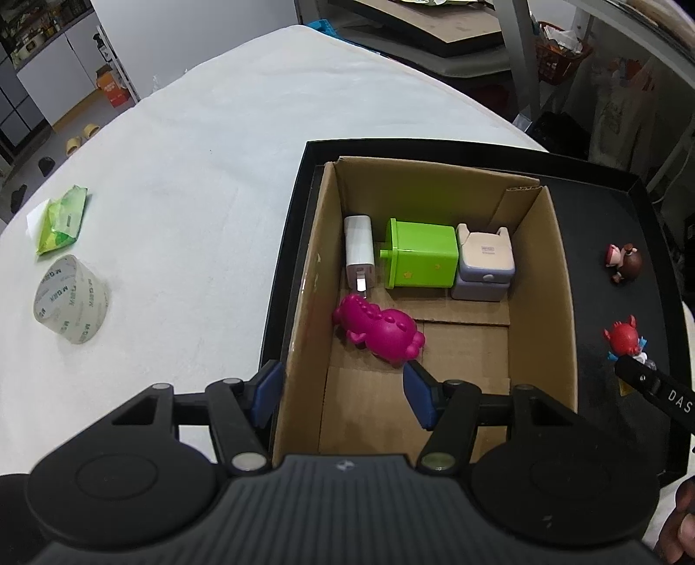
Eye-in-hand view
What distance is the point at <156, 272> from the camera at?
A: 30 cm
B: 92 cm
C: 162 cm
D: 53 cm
A
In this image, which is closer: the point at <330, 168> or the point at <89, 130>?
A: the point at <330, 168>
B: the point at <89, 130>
A
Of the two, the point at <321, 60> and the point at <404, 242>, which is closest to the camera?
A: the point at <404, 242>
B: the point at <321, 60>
A
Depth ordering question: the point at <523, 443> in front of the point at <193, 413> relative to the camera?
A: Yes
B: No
A
